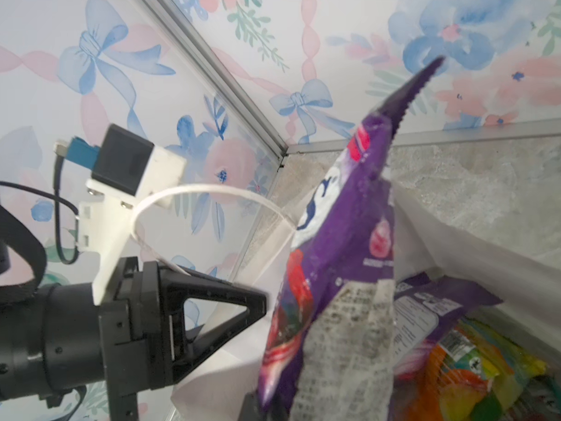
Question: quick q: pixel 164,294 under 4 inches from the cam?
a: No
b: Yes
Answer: a: No

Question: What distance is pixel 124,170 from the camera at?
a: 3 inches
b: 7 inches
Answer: b: 7 inches

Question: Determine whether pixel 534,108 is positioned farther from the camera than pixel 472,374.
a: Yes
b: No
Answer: a: Yes

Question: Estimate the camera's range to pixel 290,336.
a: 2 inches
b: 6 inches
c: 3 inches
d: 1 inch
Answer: c: 3 inches

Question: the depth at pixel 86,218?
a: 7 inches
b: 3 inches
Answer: a: 7 inches

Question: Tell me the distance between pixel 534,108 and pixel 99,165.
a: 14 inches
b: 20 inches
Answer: b: 20 inches

